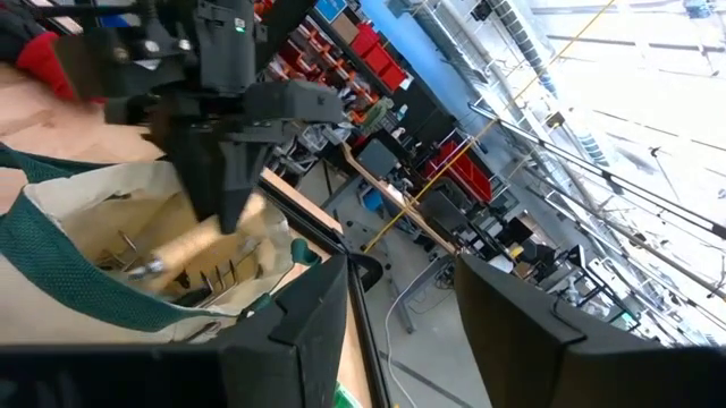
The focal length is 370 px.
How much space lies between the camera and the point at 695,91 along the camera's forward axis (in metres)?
3.188

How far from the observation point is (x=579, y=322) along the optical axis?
0.064 metres

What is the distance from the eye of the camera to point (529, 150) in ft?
17.128

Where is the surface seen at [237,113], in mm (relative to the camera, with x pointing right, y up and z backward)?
(-82, 60, -235)

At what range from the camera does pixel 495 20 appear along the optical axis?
173.89 inches

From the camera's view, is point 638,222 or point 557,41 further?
point 638,222

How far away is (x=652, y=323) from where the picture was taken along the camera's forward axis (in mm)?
4829

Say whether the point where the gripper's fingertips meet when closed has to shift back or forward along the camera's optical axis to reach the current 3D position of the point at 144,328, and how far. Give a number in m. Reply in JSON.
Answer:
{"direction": "forward", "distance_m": 0.055}

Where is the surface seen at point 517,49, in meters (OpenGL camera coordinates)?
(1.890, 1.954, -4.506)

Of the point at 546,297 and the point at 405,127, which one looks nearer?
the point at 546,297

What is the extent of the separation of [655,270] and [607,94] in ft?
8.297

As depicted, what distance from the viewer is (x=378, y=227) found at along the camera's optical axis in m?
4.410

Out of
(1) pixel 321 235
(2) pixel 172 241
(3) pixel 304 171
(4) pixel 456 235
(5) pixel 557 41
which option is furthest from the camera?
(5) pixel 557 41

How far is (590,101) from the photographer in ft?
14.750

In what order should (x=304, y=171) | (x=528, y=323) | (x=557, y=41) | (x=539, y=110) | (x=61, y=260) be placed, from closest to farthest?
(x=528, y=323) → (x=61, y=260) → (x=304, y=171) → (x=557, y=41) → (x=539, y=110)

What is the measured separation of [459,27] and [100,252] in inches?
195.68

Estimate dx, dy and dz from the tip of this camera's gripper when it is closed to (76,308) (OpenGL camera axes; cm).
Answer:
(-12.8, -2.3, -3.8)

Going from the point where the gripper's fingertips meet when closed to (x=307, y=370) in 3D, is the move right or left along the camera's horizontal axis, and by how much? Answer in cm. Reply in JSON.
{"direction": "left", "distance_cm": 2.1}

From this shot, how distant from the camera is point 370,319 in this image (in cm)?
60.5

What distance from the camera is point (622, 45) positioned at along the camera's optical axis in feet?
11.431

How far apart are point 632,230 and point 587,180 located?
87.2cm

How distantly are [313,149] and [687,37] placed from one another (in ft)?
10.292

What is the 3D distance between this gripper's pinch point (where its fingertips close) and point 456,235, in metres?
2.959

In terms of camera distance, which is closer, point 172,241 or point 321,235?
point 172,241

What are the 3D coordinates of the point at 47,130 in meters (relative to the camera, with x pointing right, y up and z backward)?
(-0.349, 0.083, -0.396)

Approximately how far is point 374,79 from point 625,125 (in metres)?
3.653

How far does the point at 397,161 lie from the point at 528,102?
127.69 inches
